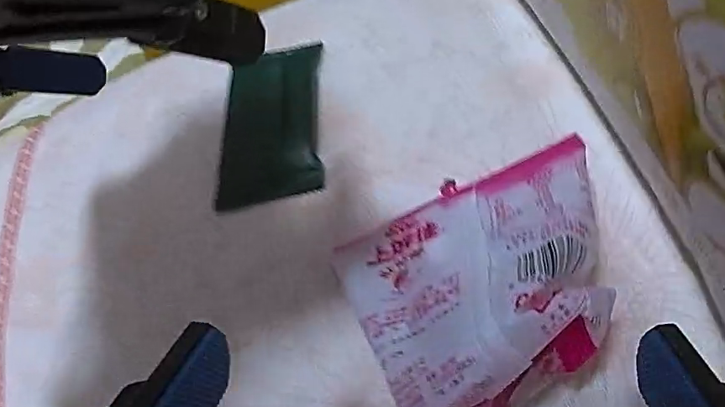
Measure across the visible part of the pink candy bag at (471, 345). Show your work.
True size ≈ 6.8 cm
Endpoints: (387, 378), (614, 292)
Size in pixels = sqrt((614 - 387)^2 + (378 - 292)^2) = 243 px
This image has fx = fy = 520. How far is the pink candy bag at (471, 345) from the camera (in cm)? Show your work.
Distance = focal length * true size / size in pixels = 520 * 6.8 / 243 = 14.6 cm
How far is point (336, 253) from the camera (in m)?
0.192
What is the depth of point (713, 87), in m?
0.119
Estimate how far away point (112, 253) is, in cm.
22.0
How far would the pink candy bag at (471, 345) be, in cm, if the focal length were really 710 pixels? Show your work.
Distance = focal length * true size / size in pixels = 710 * 6.8 / 243 = 19.9 cm
